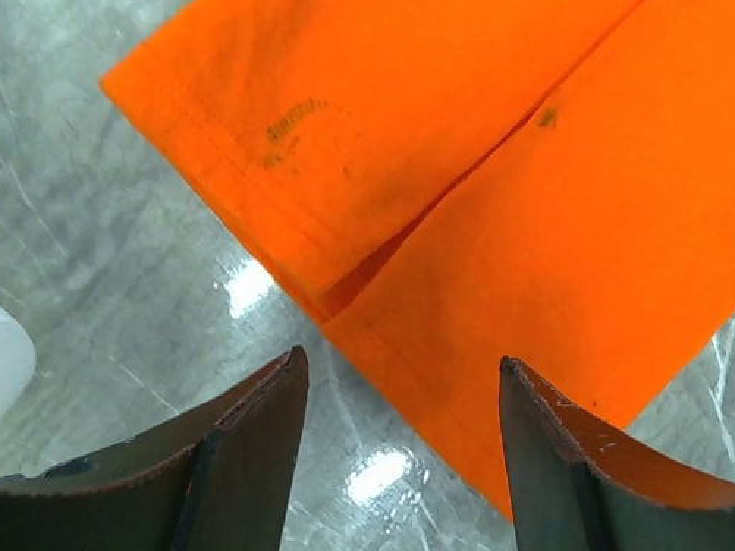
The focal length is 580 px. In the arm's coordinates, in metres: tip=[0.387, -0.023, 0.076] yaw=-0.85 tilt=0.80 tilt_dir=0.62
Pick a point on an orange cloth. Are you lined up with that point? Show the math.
Orange cloth: pixel (546, 156)
Where the gripper would land if lowered vertically: (393, 334)
Offset right in the image ≈ 0.055 m
Offset up in the image ≈ 0.065 m
Image right, in the arm's axes = (cos(yaw), sin(yaw)) = (cos(-0.85), sin(-0.85)) = (0.660, -0.751)
Image up, in the arm's axes = (-sin(yaw), cos(yaw)) = (0.751, 0.660)
Move = offset right × image right + offset up × image up = 0.055 × (0.660, -0.751) + 0.065 × (0.751, 0.660) = (0.085, 0.002) m
Target = tip + move = (0.387, -0.023) + (0.085, 0.002) = (0.472, -0.021) m
Distance to move = √(0.085² + 0.002²) = 0.085 m
Lined up (within 0.02 m)? 0.085 ≥ 0.02, so no
